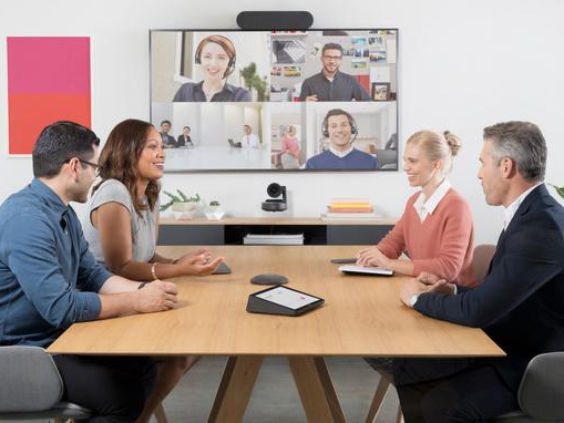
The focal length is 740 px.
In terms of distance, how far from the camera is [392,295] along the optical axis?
8.55ft

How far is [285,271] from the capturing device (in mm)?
3070

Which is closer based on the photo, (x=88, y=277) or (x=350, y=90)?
(x=88, y=277)

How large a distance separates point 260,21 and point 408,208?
2.03 m

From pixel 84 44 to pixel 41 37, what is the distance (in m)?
0.29

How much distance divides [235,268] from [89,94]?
7.80ft

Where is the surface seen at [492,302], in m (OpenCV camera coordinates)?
(0.61, 0.27, 2.15)

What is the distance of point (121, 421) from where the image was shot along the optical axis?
7.54ft

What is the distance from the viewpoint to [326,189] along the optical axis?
5.09 meters

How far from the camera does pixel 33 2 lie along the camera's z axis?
4.91 m

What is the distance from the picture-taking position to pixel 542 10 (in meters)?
4.95

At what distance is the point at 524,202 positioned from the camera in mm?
2335

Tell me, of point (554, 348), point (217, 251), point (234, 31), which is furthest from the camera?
point (234, 31)

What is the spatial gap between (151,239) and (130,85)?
2098 mm

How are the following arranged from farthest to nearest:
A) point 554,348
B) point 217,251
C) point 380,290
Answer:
point 217,251 → point 380,290 → point 554,348

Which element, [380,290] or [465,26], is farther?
[465,26]

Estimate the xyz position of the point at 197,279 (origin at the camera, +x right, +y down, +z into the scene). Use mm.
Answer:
(-329, 266, 2881)

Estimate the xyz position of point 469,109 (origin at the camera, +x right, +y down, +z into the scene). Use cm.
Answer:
(127, -69, 500)

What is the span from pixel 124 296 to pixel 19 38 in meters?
3.22

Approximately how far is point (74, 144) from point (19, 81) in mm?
2752

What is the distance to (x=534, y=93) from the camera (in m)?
4.99

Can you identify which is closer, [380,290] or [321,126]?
[380,290]

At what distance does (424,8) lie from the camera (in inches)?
195
